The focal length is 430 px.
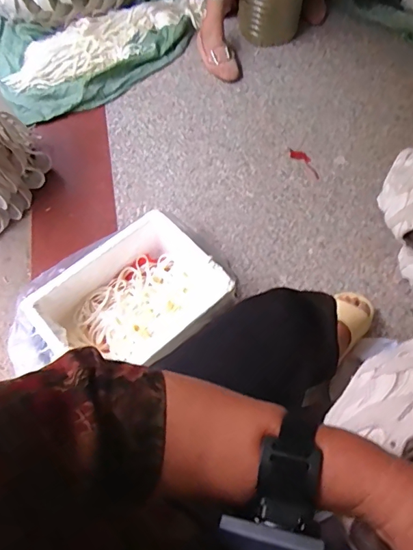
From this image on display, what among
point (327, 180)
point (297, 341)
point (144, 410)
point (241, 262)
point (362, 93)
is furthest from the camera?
point (362, 93)

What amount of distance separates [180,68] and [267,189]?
1.746 feet

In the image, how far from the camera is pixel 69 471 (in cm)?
22.9

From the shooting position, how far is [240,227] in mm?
1097

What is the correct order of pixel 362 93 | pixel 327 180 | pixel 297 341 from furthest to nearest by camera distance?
pixel 362 93 → pixel 327 180 → pixel 297 341

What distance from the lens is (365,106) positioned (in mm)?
1281

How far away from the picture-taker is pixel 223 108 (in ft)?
4.214

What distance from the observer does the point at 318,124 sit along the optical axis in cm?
124.6

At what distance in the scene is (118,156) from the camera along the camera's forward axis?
120.8 cm

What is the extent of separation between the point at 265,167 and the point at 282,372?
79.8 centimetres

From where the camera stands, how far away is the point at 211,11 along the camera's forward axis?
1.275m

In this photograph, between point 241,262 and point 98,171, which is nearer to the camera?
point 241,262

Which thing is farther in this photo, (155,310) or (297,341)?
(155,310)

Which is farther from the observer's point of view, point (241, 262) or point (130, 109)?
point (130, 109)

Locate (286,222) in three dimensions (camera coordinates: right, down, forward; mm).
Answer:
(204, -135, 1103)

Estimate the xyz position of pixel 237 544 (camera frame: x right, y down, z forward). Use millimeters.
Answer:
(19, 169, 272)

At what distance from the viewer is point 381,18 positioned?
140.8 centimetres

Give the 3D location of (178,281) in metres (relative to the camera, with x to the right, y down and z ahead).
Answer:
(-0.062, 0.015, 0.958)

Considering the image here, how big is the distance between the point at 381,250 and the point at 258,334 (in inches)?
26.59

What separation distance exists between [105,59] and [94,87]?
0.115 m

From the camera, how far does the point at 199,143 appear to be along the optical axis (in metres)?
1.224

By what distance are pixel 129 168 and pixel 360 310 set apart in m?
0.709

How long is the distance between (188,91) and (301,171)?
441mm
